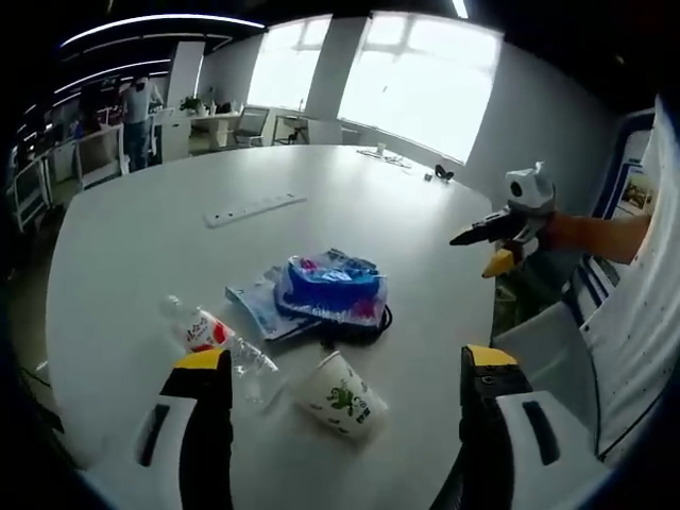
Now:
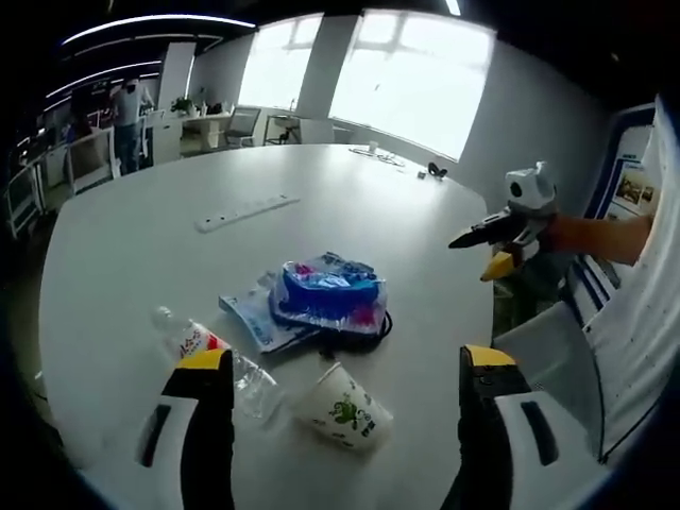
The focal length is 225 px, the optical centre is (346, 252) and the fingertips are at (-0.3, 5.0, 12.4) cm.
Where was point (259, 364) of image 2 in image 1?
[262, 350]
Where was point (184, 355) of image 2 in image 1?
[190, 341]
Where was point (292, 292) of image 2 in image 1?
[297, 284]
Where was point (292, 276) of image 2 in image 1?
[297, 270]
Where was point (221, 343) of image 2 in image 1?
[227, 330]
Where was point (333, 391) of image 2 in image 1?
[331, 377]
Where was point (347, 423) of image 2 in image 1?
[343, 409]
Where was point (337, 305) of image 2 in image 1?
[339, 298]
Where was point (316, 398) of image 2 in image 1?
[314, 384]
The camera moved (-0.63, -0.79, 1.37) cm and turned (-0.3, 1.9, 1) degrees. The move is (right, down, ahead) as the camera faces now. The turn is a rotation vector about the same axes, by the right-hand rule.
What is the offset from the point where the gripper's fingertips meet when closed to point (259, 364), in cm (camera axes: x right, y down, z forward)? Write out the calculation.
In image 1: (262, 350)
Lens distortion: too large to triangulate
Estimated depth: about 22.4 cm
Right of the camera: about -10.1 cm
Down from the camera: about 13.1 cm
From the fingertips = (right, down, depth) - fingertips = (-10.1, 13.1, 22.4) - (-0.3, 5.0, 12.4) = (-9.8, 8.1, 10.0) cm
Between the fingers? no
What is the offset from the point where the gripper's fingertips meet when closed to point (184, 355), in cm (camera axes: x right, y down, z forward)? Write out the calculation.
In image 1: (190, 341)
Lens distortion: too large to triangulate
Estimated depth: about 15.7 cm
Right of the camera: about -15.6 cm
Down from the camera: about 9.9 cm
From the fingertips = (right, down, depth) - fingertips = (-15.6, 9.9, 15.7) - (-0.3, 5.0, 12.4) = (-15.3, 4.9, 3.3) cm
Between the fingers? no
